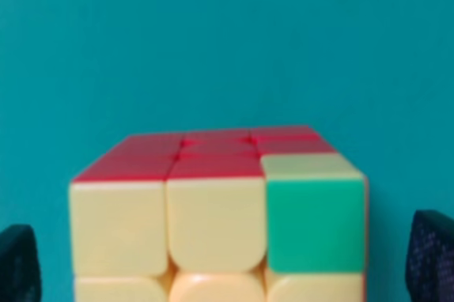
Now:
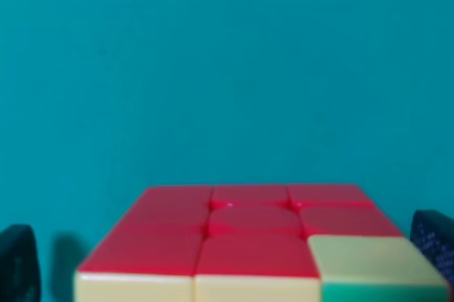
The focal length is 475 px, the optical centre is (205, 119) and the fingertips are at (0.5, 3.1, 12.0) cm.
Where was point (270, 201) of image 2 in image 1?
[233, 139]
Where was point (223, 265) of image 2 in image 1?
[189, 174]
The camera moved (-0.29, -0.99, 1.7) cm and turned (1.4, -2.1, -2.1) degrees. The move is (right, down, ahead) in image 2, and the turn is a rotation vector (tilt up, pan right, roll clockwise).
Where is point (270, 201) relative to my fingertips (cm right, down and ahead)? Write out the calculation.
Match in image 1: (233, 139)
Lens distortion: small
With the camera's turn undone = (233, 139) rotated by (-1.4, 2.1, 2.1) degrees = (250, 152)
Disparity in y = 152 - 201 = -49 px
Pixels from centre = 152 - 119 = 33 px
Depth = (focal length * move down - pixels from centre * move ahead) / disparity = (475 * (-0.99) - 33 * 1.7) / (-49) = (-470.25 - 56.1) / (-49) = -526.35 / (-49) = 10.7 cm
Right of the camera = (x - centre x) * depth / focal length = (270 - 205) * 10.7 / 475 = 1.5 cm
Down from the camera = (y - centre y) * depth / focal length = (201 - 119) * 10.7 / 475 = 1.8 cm
From the fingertips = (right, down, depth) - fingertips = (1.5, 1.8, 10.7) - (0.5, 3.1, 12.0) = (1.0, -1.3, -1.3) cm
Between the fingers? maybe
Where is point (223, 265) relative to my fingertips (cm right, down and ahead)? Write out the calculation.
Match in image 1: (189, 174)
Lens distortion: small
With the camera's turn undone = (189, 174) rotated by (-1.4, 2.1, 2.1) degrees = (204, 185)
Disparity in y = 185 - 265 = -80 px
Pixels from centre = 185 - 119 = 66 px
Depth = (focal length * move down - pixels from centre * move ahead) / disparity = (475 * (-0.99) - 66 * 1.7) / (-80) = (-470.25 - 112.2) / (-80) = -582.45 / (-80) = 7.3 cm
Right of the camera = (x - centre x) * depth / focal length = (223 - 205) * 7.3 / 475 = 0.3 cm
Down from the camera = (y - centre y) * depth / focal length = (265 - 119) * 7.3 / 475 = 2.2 cm
From the fingertips = (right, down, depth) - fingertips = (0.3, 2.2, 7.3) - (0.5, 3.1, 12.0) = (-0.2, -0.9, -4.7) cm
Between the fingers? no
